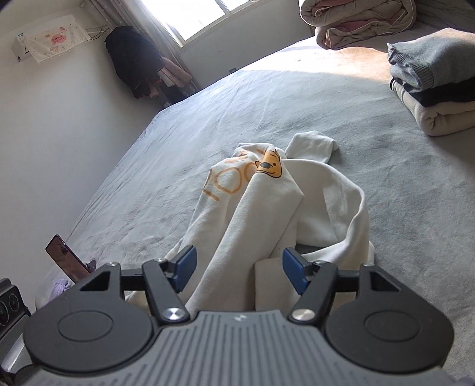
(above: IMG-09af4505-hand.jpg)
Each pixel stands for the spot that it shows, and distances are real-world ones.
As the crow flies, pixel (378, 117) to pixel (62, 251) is 0.80 m.
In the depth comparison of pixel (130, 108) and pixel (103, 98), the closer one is pixel (103, 98).
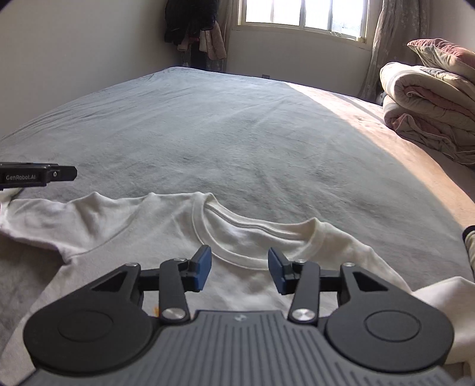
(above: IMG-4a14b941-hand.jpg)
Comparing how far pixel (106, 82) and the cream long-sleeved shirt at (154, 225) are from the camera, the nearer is the cream long-sleeved shirt at (154, 225).
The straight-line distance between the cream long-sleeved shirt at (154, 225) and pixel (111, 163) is 0.20 m.
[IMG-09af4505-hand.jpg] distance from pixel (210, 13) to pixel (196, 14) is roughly 0.18 m
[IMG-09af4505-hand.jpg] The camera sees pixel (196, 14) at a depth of 1.92 m.
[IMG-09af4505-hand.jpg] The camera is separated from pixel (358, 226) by 0.14 m.
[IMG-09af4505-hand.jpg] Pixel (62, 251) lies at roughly 0.45 m from the camera.
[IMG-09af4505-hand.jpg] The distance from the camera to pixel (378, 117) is 0.30 m.
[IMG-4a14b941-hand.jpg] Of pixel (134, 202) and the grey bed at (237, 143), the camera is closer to pixel (134, 202).
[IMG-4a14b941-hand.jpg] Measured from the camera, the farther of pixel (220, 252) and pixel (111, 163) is pixel (111, 163).
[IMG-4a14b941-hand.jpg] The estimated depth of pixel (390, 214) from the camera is 0.29 m.
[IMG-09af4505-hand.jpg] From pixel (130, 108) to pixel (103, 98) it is 0.39 m.
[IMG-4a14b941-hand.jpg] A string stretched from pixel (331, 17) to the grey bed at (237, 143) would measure 2.37 m.
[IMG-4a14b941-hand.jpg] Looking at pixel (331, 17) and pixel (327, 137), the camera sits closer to pixel (327, 137).
